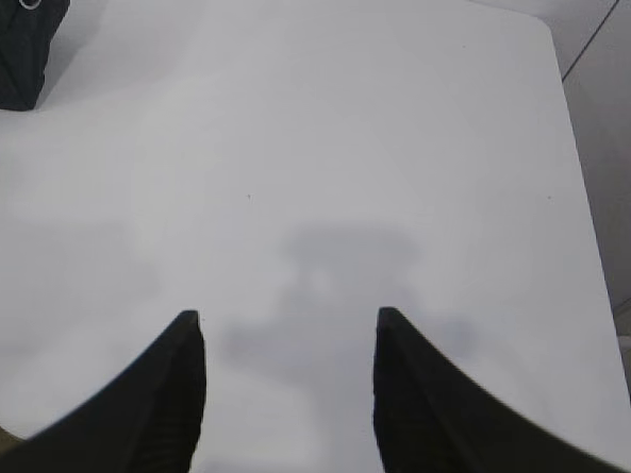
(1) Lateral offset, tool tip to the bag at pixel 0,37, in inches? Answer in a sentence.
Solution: Compared with the fingertips, the bag at pixel 0,37 sits off to the side by 8.1 in to the left.
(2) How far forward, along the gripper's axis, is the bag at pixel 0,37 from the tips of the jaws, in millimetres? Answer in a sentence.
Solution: The fingertips would draw even with the bag at pixel 0,37 after a forward move of 321 mm.
